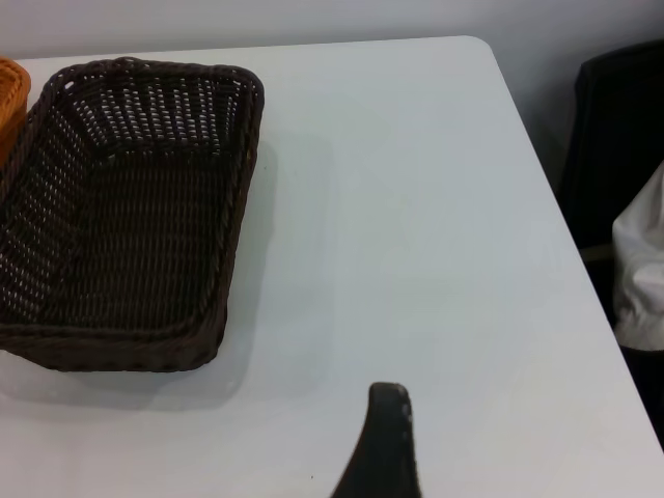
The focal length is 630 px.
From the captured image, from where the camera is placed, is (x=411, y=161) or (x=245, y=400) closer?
(x=245, y=400)

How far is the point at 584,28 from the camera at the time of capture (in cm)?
81.2

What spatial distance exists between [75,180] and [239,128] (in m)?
0.165

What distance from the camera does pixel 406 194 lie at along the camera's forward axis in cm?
61.8

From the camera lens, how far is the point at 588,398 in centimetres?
49.8

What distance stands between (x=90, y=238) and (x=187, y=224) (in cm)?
8.7

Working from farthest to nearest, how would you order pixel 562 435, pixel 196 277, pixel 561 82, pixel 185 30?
pixel 561 82 > pixel 185 30 > pixel 196 277 > pixel 562 435

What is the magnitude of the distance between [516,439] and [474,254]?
17.1 cm

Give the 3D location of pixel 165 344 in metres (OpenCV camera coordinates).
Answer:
(-0.111, 0.063, 0.437)

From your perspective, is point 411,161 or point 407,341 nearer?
point 407,341

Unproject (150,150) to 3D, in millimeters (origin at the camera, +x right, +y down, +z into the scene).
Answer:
(-181, -107, 654)

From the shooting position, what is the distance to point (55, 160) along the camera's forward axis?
58.5 centimetres

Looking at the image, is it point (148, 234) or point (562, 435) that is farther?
point (148, 234)

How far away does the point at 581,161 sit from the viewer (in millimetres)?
923

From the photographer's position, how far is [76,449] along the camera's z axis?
1.551ft

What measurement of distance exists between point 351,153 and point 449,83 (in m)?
0.157

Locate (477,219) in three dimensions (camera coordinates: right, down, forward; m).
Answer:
(0.144, -0.033, 0.601)

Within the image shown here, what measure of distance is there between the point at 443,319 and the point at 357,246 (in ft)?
0.342

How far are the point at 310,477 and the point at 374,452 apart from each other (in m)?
0.386

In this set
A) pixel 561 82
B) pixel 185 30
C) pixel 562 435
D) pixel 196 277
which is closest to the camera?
pixel 562 435

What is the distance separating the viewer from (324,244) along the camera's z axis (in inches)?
22.92

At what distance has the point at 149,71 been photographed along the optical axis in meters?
0.601

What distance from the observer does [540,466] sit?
1.532ft
